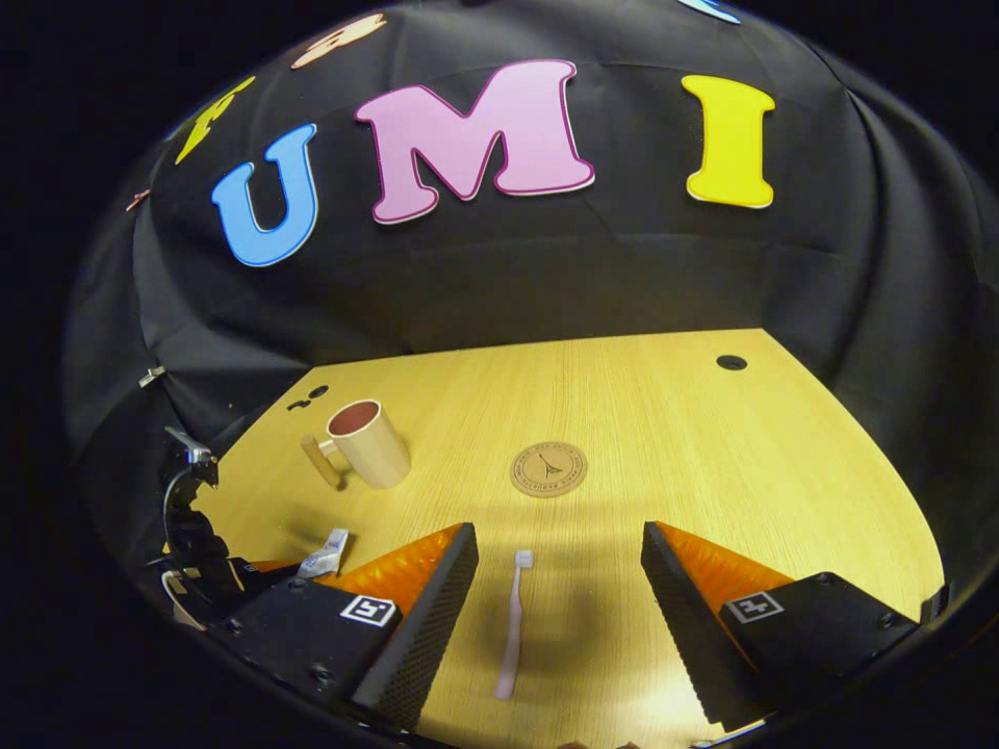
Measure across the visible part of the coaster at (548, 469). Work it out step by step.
Real span ~ 8.6 cm
Edge pixels: (511, 477), (586, 462)
Apparent span = sqrt((586 - 511)**2 + (477 - 462)**2) = 76 px
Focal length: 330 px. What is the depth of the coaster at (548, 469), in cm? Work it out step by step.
Distance = focal length * real span / apparent span = 330 * 8.6 / 76 = 37.3 cm
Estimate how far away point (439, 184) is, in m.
0.41
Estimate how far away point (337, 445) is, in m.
0.31
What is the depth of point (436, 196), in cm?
42.3
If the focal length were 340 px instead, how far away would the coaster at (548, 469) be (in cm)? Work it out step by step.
Distance = focal length * real span / apparent span = 340 * 8.6 / 76 = 38.5 cm
